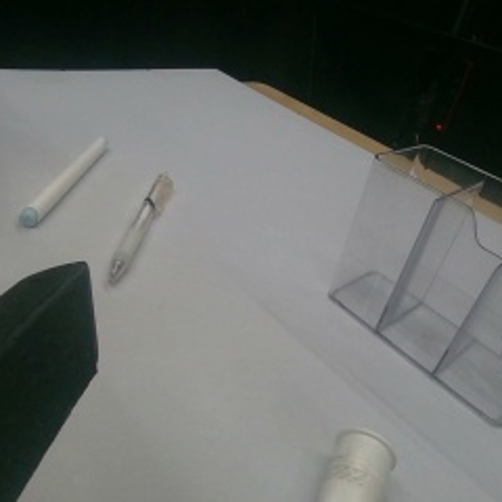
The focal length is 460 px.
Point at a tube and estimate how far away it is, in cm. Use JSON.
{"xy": [354, 467], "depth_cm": 18.0}
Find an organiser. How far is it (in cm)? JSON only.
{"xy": [475, 275], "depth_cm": 22.4}
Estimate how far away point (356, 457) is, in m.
0.183
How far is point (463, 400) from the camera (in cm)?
25.2
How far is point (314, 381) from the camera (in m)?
0.243
